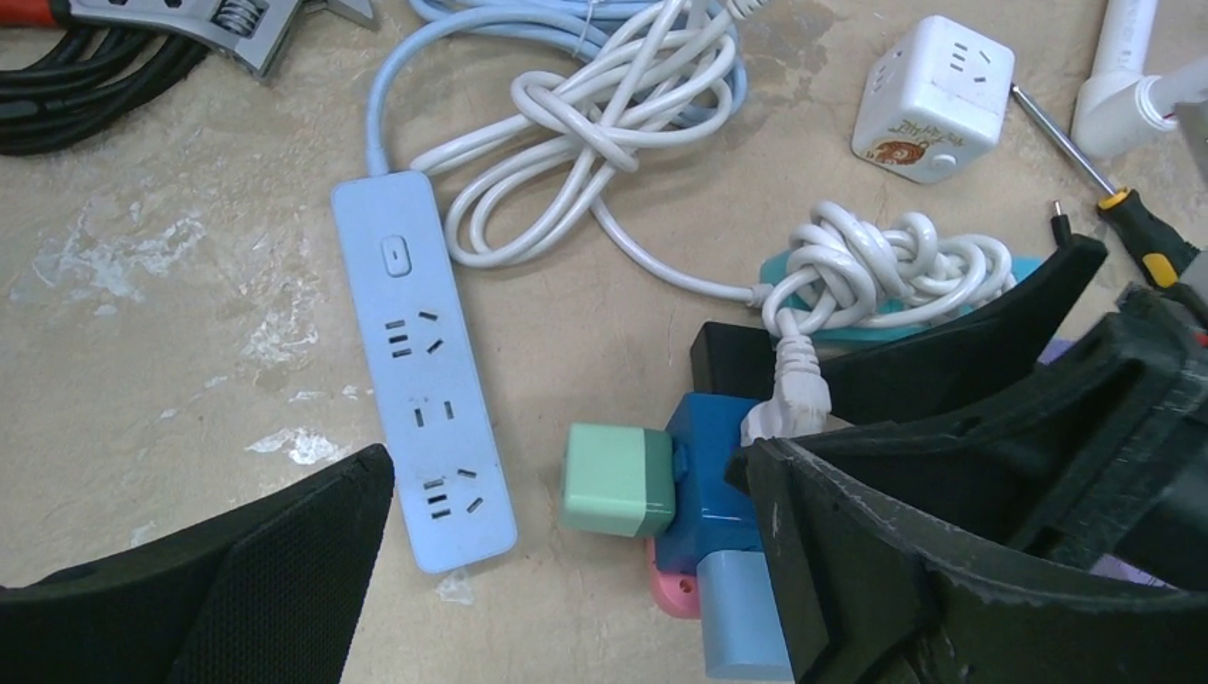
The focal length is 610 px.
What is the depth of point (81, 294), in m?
0.264
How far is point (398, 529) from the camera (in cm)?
27.7
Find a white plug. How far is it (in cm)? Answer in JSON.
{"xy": [938, 89], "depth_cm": 30.2}
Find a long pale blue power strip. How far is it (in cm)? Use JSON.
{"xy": [455, 499], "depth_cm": 25.8}
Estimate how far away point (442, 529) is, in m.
0.255
